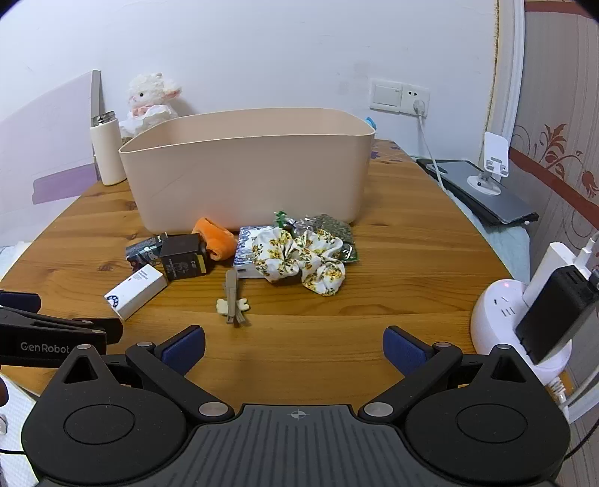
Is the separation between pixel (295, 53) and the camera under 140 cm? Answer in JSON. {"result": true}
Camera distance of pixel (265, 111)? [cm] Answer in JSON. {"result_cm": 40.7}
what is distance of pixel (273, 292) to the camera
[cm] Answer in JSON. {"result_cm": 25.8}
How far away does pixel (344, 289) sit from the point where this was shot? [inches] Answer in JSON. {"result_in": 10.3}
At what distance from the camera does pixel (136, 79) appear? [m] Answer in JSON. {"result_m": 0.511}
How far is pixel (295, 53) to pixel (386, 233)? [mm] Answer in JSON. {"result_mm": 571}
